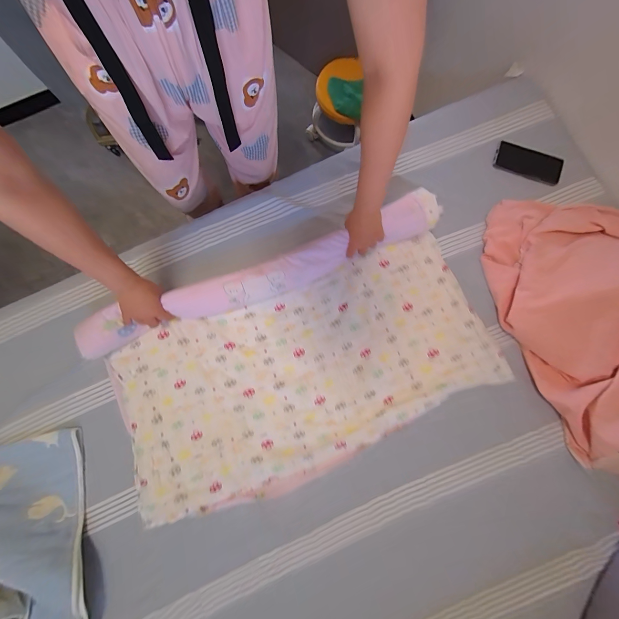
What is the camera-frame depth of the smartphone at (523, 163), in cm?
70.0
